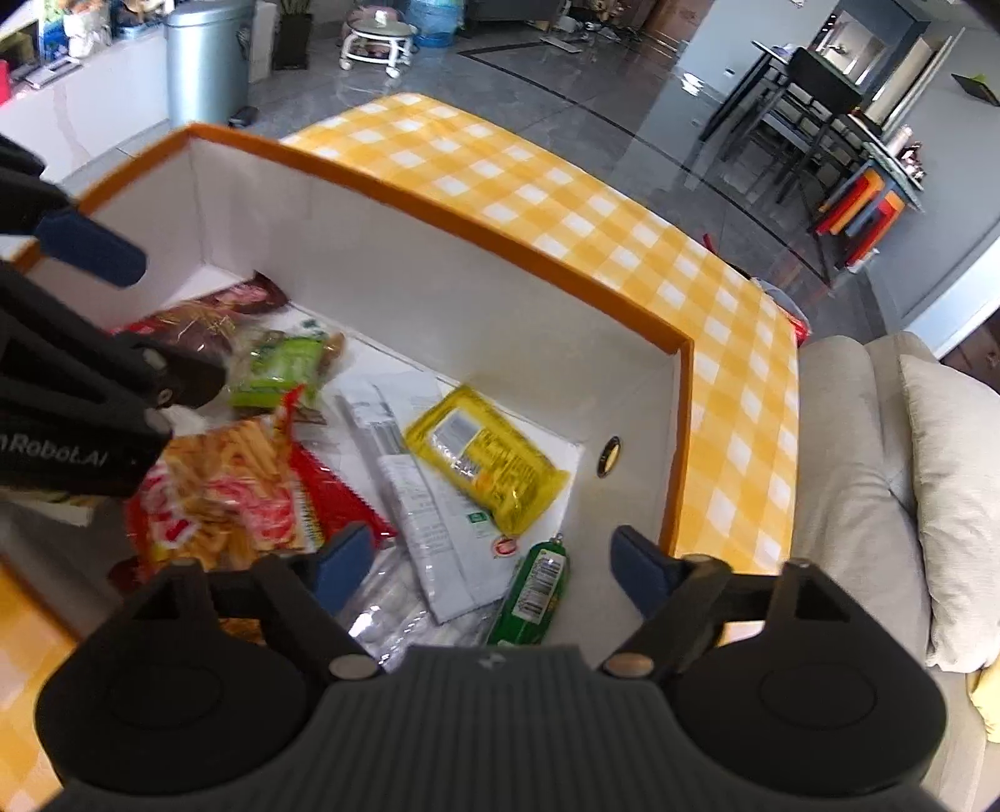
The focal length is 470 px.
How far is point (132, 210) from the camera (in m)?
0.173
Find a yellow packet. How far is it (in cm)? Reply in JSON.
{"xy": [463, 435], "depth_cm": 23.6}
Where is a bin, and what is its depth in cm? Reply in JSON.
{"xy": [217, 69], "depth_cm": 77.5}
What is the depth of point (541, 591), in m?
0.201
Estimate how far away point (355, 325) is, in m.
0.269
